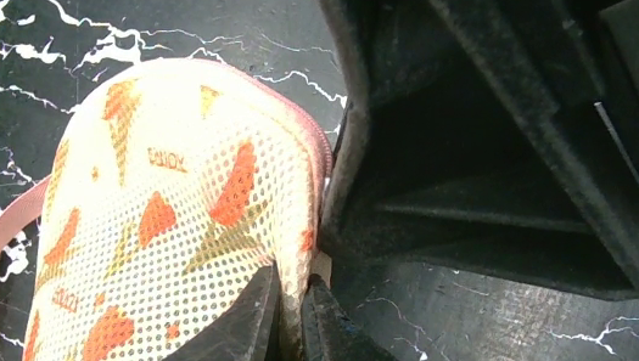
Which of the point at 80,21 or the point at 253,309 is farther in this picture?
the point at 80,21

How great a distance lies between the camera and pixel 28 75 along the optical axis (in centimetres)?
30.3

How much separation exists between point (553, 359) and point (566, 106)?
20.1 cm

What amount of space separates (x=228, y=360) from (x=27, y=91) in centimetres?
28.0

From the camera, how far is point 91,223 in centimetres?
20.2

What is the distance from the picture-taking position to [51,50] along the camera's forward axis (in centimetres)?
30.4

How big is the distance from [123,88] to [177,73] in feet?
0.08

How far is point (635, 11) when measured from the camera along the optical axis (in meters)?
0.07

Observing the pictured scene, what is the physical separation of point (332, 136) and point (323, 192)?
130 mm

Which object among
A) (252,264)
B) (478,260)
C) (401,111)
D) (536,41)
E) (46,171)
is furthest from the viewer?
(46,171)

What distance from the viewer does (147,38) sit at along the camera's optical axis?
0.30 m

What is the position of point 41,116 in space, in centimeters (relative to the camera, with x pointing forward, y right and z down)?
(29.6, -15.8, -3.7)

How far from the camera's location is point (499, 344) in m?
0.24

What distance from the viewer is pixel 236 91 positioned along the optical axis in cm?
16.2

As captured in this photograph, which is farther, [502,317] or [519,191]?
[502,317]

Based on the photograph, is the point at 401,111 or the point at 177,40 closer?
the point at 401,111

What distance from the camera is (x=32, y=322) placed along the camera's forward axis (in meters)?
0.20

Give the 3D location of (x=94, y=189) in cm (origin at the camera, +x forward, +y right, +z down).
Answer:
(20.6, -9.0, 0.3)

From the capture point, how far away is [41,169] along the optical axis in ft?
0.95

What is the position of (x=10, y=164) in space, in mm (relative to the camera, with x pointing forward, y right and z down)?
(292, -175, -9)

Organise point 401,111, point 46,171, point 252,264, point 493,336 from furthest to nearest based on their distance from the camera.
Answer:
point 46,171
point 493,336
point 252,264
point 401,111

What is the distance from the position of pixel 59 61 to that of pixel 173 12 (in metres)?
0.07

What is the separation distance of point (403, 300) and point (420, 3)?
7.74 inches
